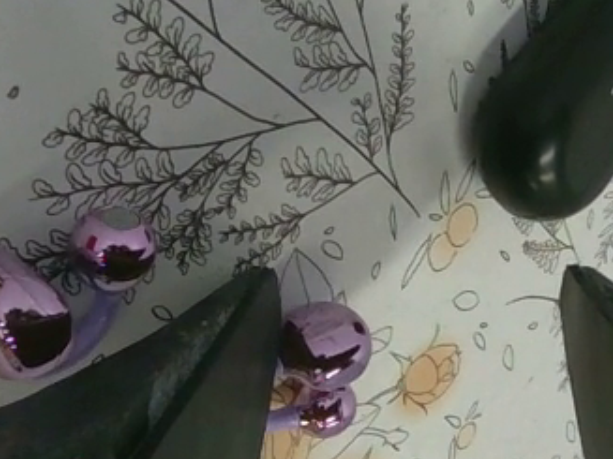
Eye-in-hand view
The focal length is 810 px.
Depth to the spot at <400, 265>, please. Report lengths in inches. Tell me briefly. Along the camera's viewing axis, the spot at <400, 265> is 7 in out.
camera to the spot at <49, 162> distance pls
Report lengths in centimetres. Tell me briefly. Seen from the camera, the spot at <49, 162> lies at a depth of 12 cm.
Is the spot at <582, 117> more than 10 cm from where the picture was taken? yep
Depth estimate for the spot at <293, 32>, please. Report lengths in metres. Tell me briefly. The range from the camera to the spot at <293, 32> is 0.14 m.
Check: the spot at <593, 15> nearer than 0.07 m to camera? nope
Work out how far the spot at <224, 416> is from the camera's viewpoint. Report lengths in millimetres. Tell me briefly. Measured from the camera, the spot at <224, 416> is 114 mm away.
